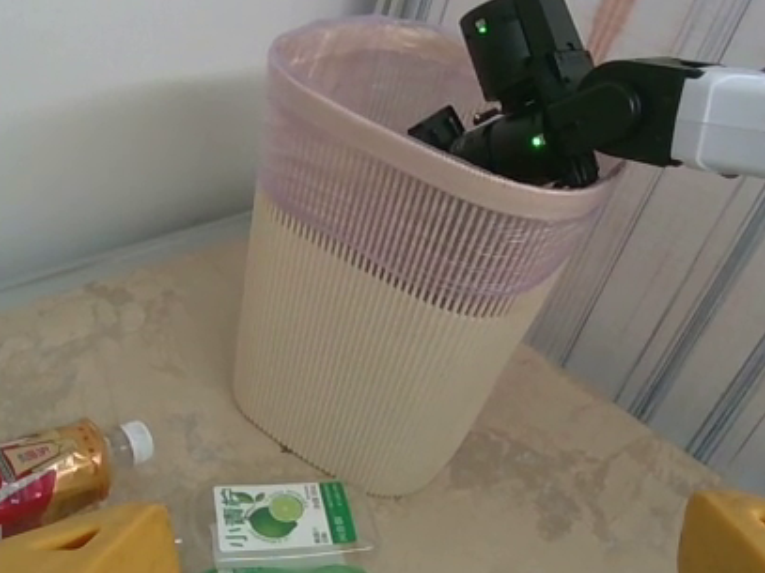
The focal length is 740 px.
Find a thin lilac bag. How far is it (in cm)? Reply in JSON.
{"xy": [386, 218], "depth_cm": 45.1}
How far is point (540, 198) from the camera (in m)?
0.418
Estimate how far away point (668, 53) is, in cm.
72.9
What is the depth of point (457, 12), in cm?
85.3
